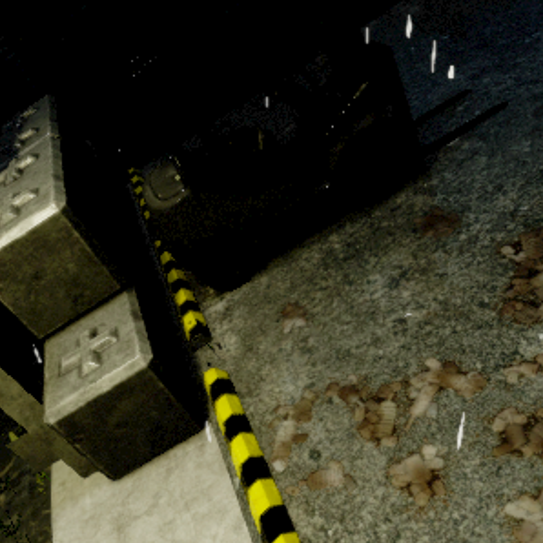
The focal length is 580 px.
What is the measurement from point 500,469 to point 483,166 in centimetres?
320

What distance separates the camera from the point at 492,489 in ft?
11.0

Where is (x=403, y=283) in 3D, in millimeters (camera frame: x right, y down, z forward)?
(1083, 129, 5004)

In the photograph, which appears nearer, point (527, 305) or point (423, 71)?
point (527, 305)

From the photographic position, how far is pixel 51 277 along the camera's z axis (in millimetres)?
4767

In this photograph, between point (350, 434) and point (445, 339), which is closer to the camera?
point (350, 434)

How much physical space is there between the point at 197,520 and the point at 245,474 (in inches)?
22.7

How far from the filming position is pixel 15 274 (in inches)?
183

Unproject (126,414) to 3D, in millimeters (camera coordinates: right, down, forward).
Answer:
(-1151, 1138, 4415)

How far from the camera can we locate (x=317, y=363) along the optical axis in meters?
4.71

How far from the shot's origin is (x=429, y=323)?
14.9 feet

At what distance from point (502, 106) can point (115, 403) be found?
476 cm

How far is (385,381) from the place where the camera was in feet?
14.0

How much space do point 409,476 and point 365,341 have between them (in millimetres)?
1279

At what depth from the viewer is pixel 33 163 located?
5645mm

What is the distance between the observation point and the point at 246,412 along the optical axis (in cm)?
461

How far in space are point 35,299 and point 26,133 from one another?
2555 millimetres

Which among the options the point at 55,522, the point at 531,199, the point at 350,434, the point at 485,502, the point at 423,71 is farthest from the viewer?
the point at 423,71

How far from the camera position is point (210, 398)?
483 cm

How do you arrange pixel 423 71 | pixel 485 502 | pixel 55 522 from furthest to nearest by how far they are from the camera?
1. pixel 423 71
2. pixel 55 522
3. pixel 485 502

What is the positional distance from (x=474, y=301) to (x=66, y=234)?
127 inches

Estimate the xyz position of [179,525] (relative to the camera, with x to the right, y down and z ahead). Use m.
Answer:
(-0.70, 1.92, 4.14)

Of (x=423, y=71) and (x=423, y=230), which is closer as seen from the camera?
(x=423, y=230)
